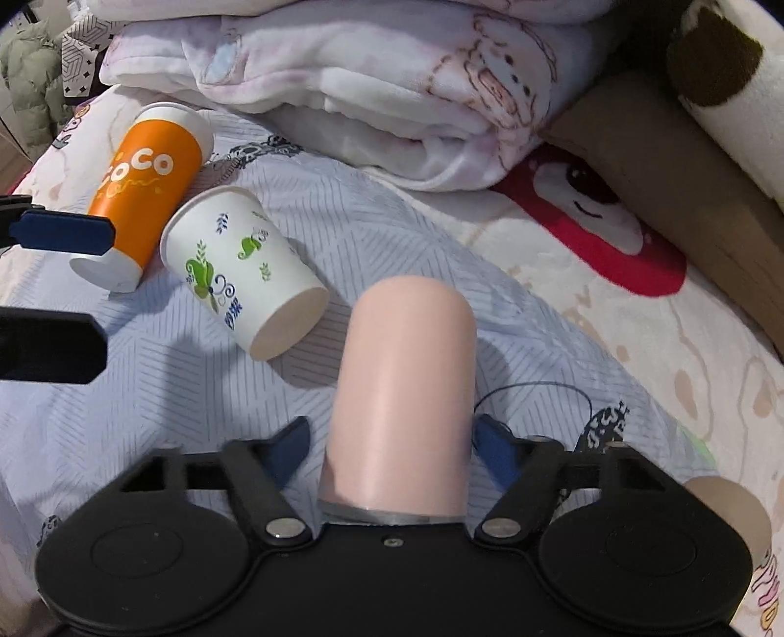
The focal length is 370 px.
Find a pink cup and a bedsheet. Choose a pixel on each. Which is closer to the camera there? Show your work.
Pink cup: pixel (402, 392), depth ≈ 12.1 cm
Bedsheet: pixel (147, 392), depth ≈ 19.3 cm
Compare the depths: 12.1 < 19.3
Closer to the camera: pink cup
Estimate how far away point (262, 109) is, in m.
0.252
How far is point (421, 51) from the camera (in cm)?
16.5
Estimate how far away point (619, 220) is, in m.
0.261
